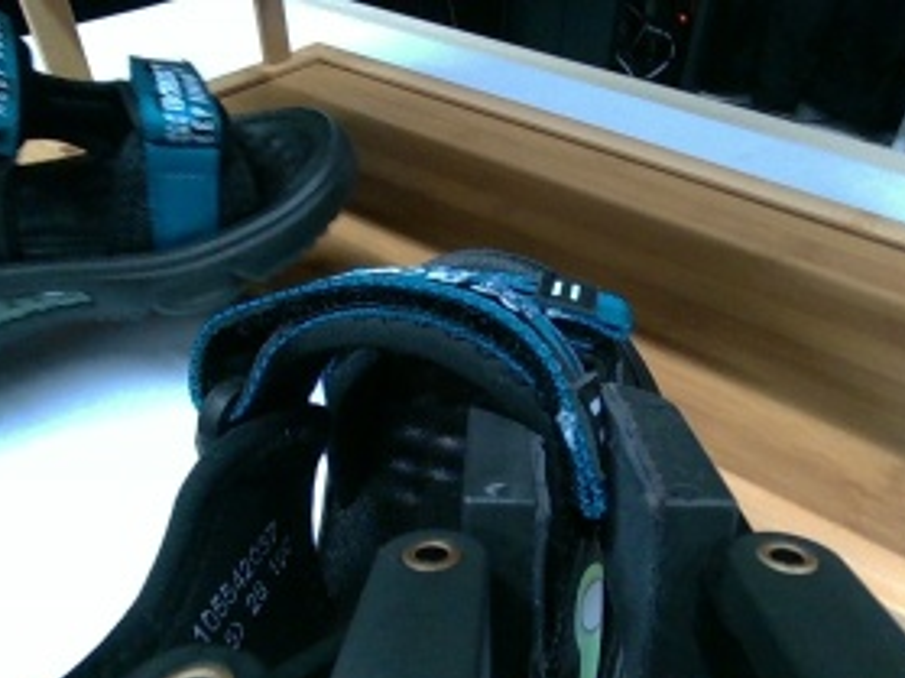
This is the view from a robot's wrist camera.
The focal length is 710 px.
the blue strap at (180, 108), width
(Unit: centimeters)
1.9 cm
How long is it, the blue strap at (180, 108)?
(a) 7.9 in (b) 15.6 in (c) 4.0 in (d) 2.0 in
d
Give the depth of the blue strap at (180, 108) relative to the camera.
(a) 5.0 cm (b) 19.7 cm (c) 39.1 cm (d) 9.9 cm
b
